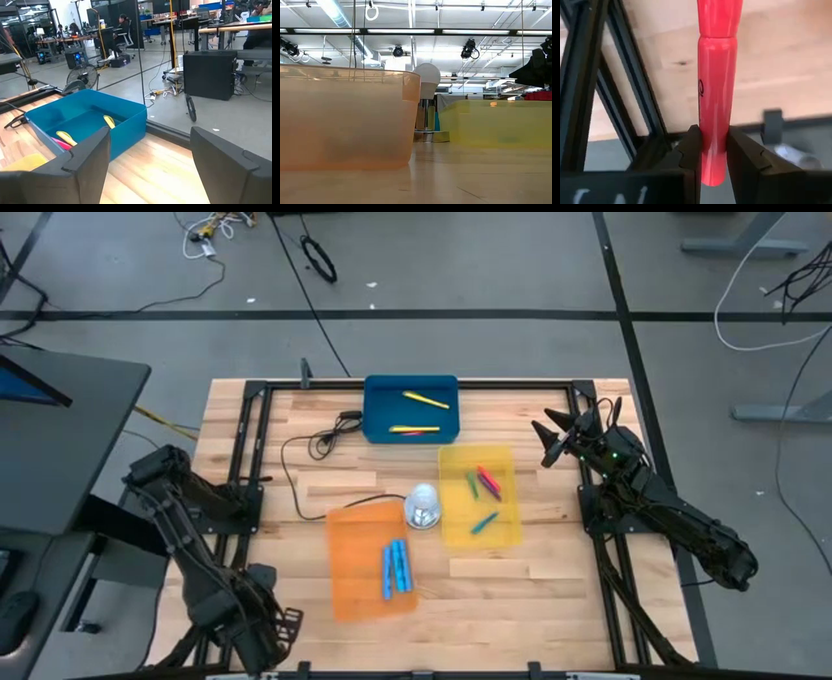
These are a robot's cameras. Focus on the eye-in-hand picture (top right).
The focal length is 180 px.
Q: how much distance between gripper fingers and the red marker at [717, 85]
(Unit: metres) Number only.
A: 0.040
